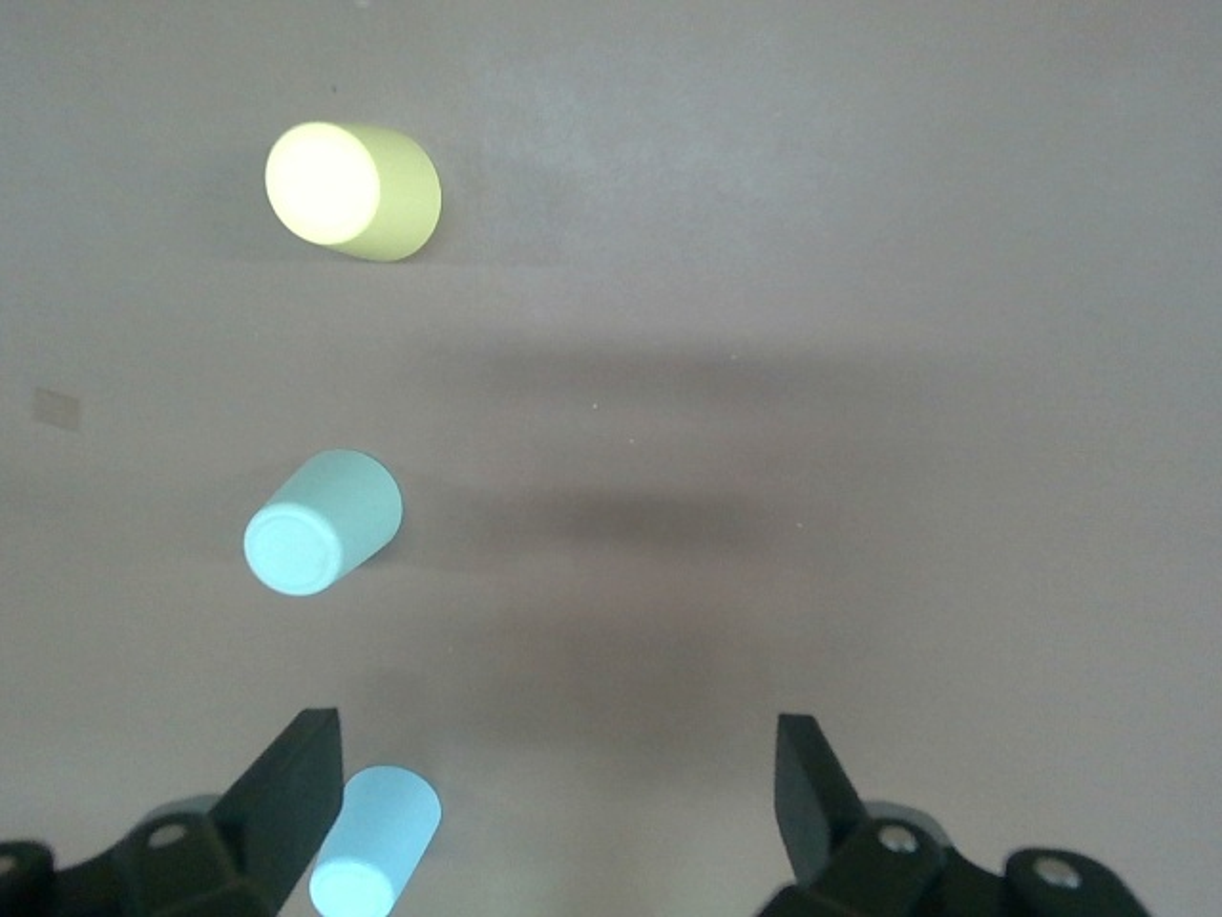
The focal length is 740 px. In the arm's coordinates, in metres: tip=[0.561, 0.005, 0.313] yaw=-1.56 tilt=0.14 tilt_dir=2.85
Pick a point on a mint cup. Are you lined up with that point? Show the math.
Mint cup: pixel (337, 511)
Going straight down, the gripper lands at: (614, 430)
Error right in the image ≈ -0.157 m
Error up in the image ≈ -0.032 m
Image right, in the arm's axes = (cos(yaw), sin(yaw)) = (cos(-1.56), sin(-1.56)) = (0.011, -1.000)
Image up, in the arm's axes = (-sin(yaw), cos(yaw)) = (1.000, 0.011)
Move = error right × image right + error up × image up = -0.157 × (0.011, -1.000) + (-0.032) × (1.000, 0.011) = (-0.034, 0.157) m
New position = tip + move = (0.561, 0.005) + (-0.034, 0.157) = (0.527, 0.162) m
Distance to move = √((-0.034)² + 0.157²) = 0.161 m
Lined up (within 0.02 m)? 0.161 ≥ 0.02, so no
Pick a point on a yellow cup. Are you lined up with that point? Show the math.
Yellow cup: pixel (354, 190)
Going straight down, the gripper lands at: (614, 430)
Error right in the image ≈ -0.121 m
Error up in the image ≈ 0.138 m
Image right, in the arm's axes = (cos(yaw), sin(yaw)) = (cos(-1.56), sin(-1.56)) = (0.011, -1.000)
Image up, in the arm's axes = (-sin(yaw), cos(yaw)) = (1.000, 0.011)
Move = error right × image right + error up × image up = -0.121 × (0.011, -1.000) + 0.138 × (1.000, 0.011) = (0.137, 0.123) m
New position = tip + move = (0.561, 0.005) + (0.137, 0.123) = (0.698, 0.128) m
Distance to move = √(0.137² + 0.123²) = 0.184 m
Lined up (within 0.02 m)? 0.184 ≥ 0.02, so no
